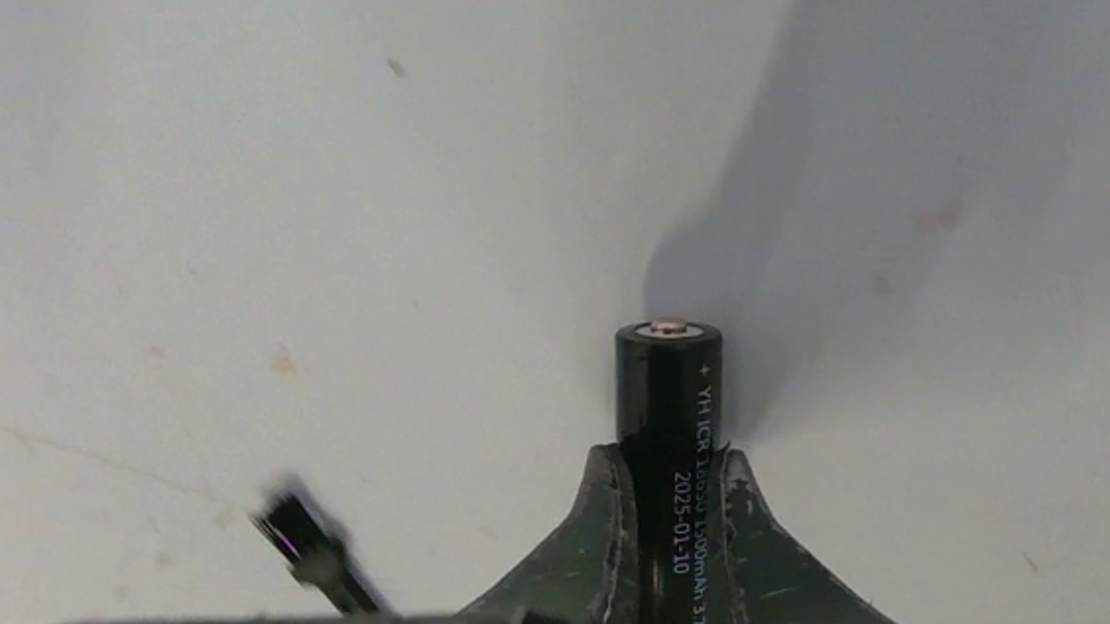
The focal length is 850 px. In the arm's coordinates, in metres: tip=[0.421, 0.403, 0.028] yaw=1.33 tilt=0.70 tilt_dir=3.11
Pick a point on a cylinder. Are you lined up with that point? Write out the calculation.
Cylinder: at (666, 347)
Where the gripper would land if it went straight down: (687, 454)
Gap right in the picture: about 0.000 m
Gap up in the picture: about 0.023 m
Picture right, in the arm's axes = (cos(yaw), sin(yaw)) = (cos(1.33), sin(1.33)) = (0.238, 0.971)
Picture up, in the arm's axes = (-sin(yaw), cos(yaw)) = (-0.971, 0.238)
Move = gap right * picture right + gap up * picture up = 0.000 * (0.238, 0.971) + 0.023 * (-0.971, 0.238) = (-0.022, 0.005) m
New position = tip + move = (0.421, 0.403) + (-0.022, 0.005) = (0.399, 0.408) m
Distance to move = sqrt((-0.022)^2 + 0.005^2) = 0.023 m
Lined up (within 0.02 m)? 0.023 >= 0.02, so no
